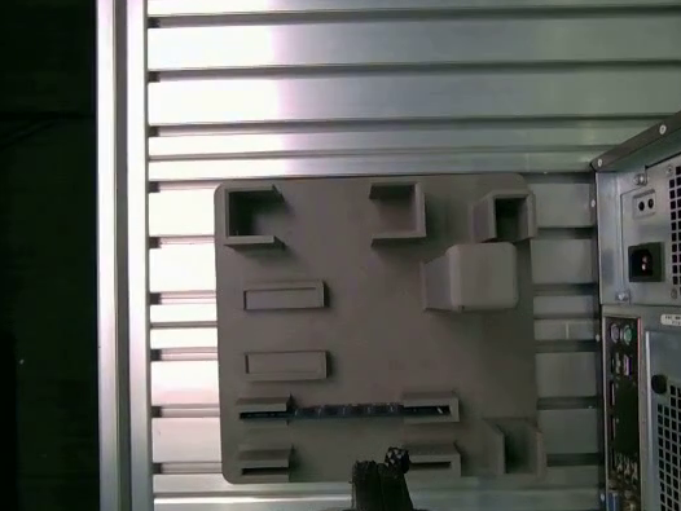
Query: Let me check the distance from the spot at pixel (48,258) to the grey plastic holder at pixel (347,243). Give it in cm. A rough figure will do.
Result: 105 cm
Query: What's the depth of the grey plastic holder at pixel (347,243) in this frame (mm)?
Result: 355 mm
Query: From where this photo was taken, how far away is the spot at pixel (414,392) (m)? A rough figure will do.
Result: 0.35 m
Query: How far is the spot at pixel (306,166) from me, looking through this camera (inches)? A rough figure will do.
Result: 14 in
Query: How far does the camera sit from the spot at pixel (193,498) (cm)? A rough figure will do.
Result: 35 cm
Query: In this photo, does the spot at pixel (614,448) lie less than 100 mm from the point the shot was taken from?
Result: no
